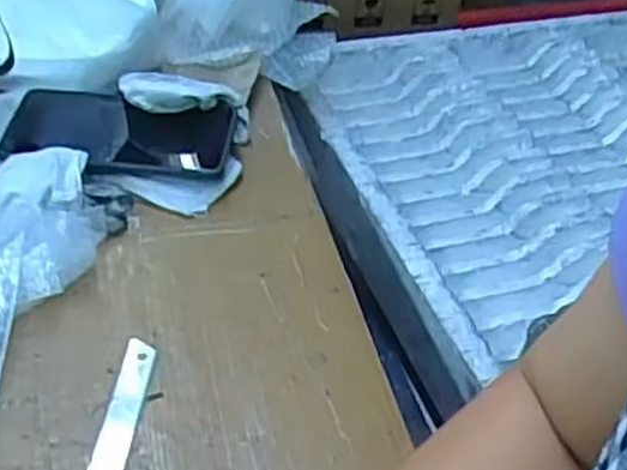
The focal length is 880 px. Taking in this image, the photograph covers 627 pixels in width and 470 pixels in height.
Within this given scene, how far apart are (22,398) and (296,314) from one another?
0.171 m

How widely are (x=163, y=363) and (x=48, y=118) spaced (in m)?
0.282

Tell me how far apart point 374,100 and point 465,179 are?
0.171m

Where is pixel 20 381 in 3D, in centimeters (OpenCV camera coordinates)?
(-16.5, 8.3, 50.0)

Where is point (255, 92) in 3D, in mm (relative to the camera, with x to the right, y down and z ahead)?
(-49, -122, 759)

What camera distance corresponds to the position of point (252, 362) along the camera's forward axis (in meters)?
0.526

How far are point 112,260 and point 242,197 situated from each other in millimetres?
109

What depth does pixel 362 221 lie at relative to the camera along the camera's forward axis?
2.512ft

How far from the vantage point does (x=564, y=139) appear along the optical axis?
0.922 m

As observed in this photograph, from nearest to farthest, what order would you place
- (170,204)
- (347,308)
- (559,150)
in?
(347,308)
(170,204)
(559,150)

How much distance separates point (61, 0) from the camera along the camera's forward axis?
2.195ft

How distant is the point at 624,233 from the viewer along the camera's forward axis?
1.018ft

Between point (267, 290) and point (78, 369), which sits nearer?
point (78, 369)

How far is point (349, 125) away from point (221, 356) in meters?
0.443

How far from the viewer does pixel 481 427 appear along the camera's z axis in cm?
39.5

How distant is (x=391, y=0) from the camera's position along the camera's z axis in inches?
40.89

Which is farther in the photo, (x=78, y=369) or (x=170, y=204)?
(x=170, y=204)

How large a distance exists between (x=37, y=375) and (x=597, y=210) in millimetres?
507

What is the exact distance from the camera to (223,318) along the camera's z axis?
55.3 centimetres

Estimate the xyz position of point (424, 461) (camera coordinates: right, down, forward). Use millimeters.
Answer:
(50, 101, 390)

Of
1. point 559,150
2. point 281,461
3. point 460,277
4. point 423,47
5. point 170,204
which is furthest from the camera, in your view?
point 423,47

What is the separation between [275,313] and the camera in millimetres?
560
